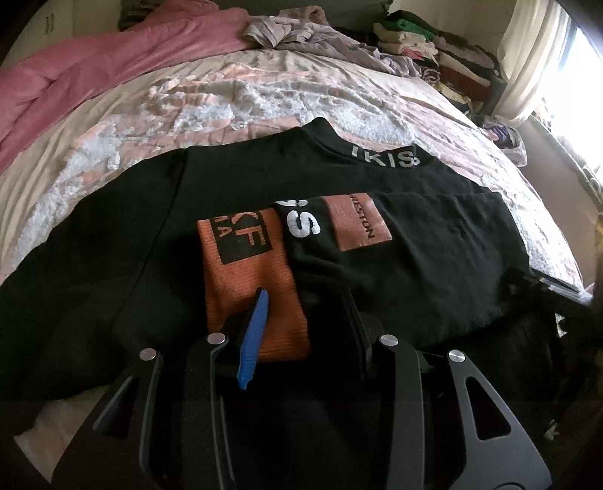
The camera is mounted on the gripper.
**Quick one: depth of the point at (311, 293)? Measure in millimetres.**
The camera is separated from the point at (311, 293) by 114 millimeters.

**i need the depth for the point at (216, 163)
Measure in millimetres.**
The point at (216, 163) appears at a camera distance of 160 millimeters.

**What distance separates the point at (403, 117) from the camera? Measure in millimetres.**
The depth of the point at (403, 117) is 339 millimeters.

**In this image, which is closer: the point at (412, 313) or the point at (412, 201)?**
Of the point at (412, 201) and the point at (412, 313), the one nearer the lens is the point at (412, 313).

**In terms of distance to the camera, which is greater: the point at (320, 42) or the point at (372, 129)?**
Of the point at (320, 42) and the point at (372, 129), the one sitting further away is the point at (320, 42).

